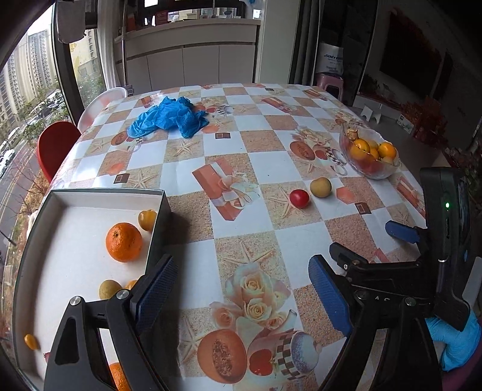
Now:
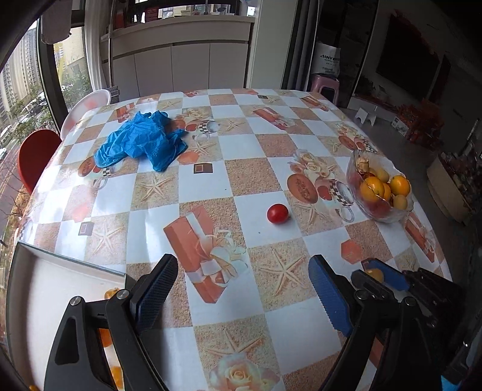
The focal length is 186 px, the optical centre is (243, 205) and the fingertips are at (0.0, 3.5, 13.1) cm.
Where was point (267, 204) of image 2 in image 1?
[274, 158]
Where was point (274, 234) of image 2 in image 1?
[280, 176]
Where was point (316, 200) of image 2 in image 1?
[314, 158]
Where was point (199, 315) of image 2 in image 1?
[219, 230]
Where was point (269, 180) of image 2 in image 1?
[275, 144]
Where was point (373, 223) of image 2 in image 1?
[365, 179]
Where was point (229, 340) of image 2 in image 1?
[244, 250]
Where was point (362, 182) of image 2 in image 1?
[352, 144]
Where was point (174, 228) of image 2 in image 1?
[201, 171]
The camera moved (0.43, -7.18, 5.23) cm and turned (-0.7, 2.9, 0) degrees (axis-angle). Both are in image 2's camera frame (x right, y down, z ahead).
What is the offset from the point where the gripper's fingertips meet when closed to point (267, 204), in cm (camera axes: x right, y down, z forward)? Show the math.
In image 1: (274, 158)
Lens distortion: small
Without the rotation = (274, 158) rotated by (0.7, -2.9, 0) degrees = (264, 156)
Disparity in y = 156 − 204 = -48 px
Pixels from centre = 156 − 205 = -49 px
Depth = (focal length × move down − pixels from centre × move ahead) / disparity = (186 × (-7.18) − (-49) × 5.23) / (-48) = (-1335.48 − (-256.27)) / (-48) = -1079.21 / (-48) = 22.5 cm
Right of the camera = (x − centre x) × depth / focal length = (267 − 243) × 22.5 / 186 = 2.9 cm
Down from the camera = (y − centre y) × depth / focal length = (204 − 205) × 22.5 / 186 = -0.1 cm
Offset = (right, down, depth) − fingertips = (2.9, -0.1, 22.5) − (0.0, 3.5, 13.1) = (2.9, -3.6, 9.4) cm
Is that point where the fingertips would close? no
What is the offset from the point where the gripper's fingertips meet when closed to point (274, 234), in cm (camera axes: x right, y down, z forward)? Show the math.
In image 1: (280, 176)
Lens distortion: small
Without the rotation = (280, 176) rotated by (0.7, -2.9, 0) degrees = (270, 174)
Disparity in y = 174 − 234 = -60 px
Pixels from centre = 174 − 205 = -31 px
Depth = (focal length × move down − pixels from centre × move ahead) / disparity = (186 × (-7.18) − (-31) × 5.23) / (-60) = (-1335.48 − (-162.13)) / (-60) = -1173.35 / (-60) = 19.6 cm
Right of the camera = (x − centre x) × depth / focal length = (274 − 243) × 19.6 / 186 = 3.3 cm
Down from the camera = (y − centre y) × depth / focal length = (234 − 205) × 19.6 / 186 = 3.1 cm
Offset = (right, down, depth) − fingertips = (3.3, 3.1, 19.6) − (0.0, 3.5, 13.1) = (3.3, -0.4, 6.5) cm
Is that point where the fingertips would close? no
